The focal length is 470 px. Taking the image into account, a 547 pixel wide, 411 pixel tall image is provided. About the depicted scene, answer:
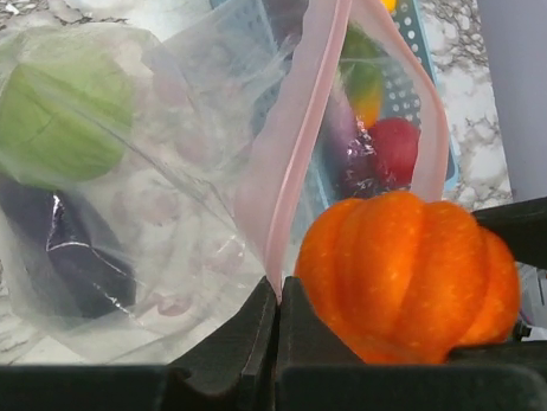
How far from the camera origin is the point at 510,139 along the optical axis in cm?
76.8

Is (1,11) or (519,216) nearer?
(519,216)

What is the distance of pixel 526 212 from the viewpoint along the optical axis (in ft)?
0.518

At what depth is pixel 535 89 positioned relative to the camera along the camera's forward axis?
71.3 cm

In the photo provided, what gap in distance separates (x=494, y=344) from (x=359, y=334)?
0.041 m

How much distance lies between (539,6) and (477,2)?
99mm

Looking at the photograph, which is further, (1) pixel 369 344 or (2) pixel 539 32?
(2) pixel 539 32

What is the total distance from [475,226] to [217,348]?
98mm

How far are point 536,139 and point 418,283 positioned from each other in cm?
72.5

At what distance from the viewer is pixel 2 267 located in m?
0.358

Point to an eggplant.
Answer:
(64,248)

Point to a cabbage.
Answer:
(60,115)

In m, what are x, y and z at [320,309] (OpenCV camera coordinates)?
(0.015, 0.034, 0.151)

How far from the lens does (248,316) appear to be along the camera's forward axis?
105 mm

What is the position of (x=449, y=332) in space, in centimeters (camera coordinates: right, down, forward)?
(5.3, 3.8, 13.4)

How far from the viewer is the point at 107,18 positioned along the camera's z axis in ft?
1.338

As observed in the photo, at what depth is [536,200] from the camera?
160 mm

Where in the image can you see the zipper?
(306, 151)

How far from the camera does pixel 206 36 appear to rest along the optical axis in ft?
1.482
